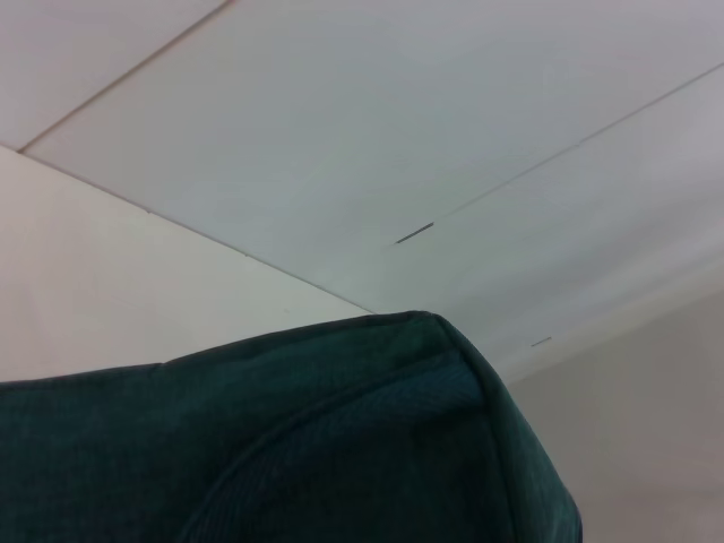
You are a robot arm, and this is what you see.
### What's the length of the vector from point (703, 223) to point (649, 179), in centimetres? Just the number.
29.1

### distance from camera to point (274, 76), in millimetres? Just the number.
429

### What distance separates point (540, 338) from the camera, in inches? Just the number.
53.5

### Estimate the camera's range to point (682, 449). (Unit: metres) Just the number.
1.534

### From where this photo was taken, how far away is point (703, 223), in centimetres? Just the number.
103.0

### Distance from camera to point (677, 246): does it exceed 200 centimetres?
nope

